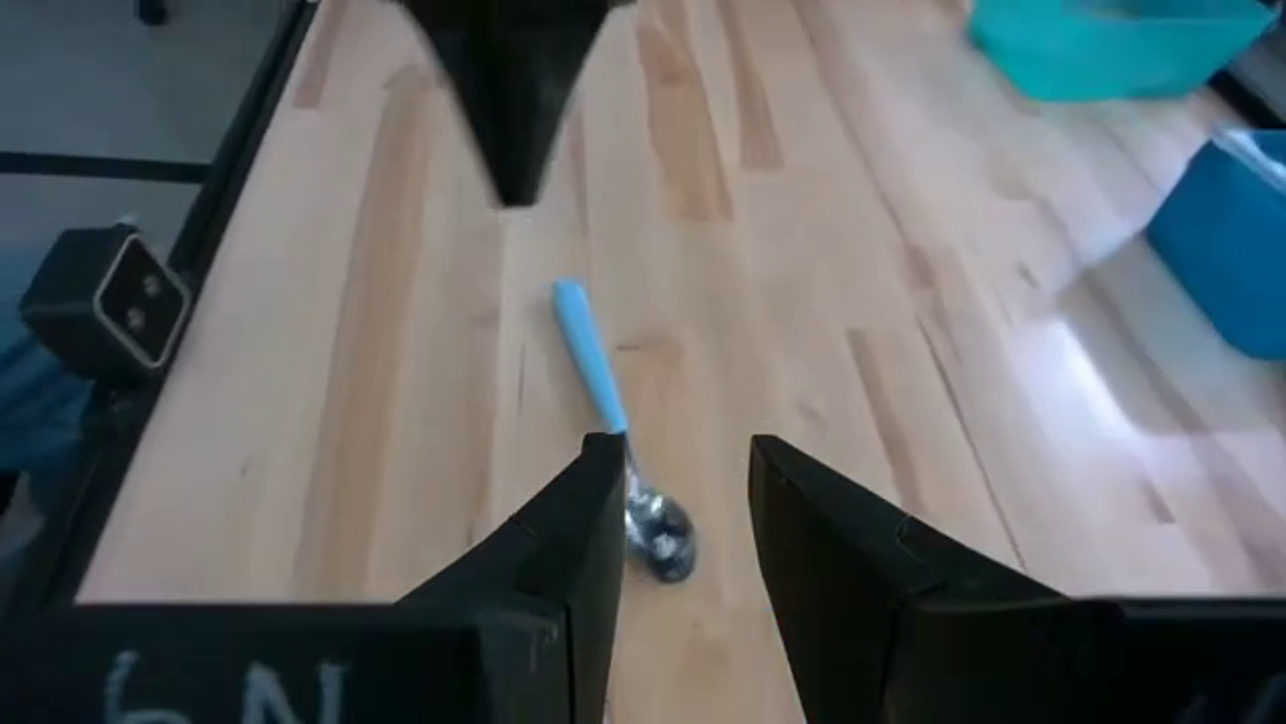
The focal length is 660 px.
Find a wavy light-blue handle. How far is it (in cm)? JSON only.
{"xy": [573, 310], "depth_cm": 32.5}
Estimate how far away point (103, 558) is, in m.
0.23
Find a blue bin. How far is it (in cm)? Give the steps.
Position in the image: (1216, 230)
Opposite edges: (1216, 145), (1216, 326)
Apparent size = 326 - 145 = 181 px
Actual size ~ 10.3 cm
Depth = focal length * actual size / apparent size = 660 * 10.3 / 181 = 37.6 cm
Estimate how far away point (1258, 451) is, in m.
0.33
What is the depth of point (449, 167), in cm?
38.2
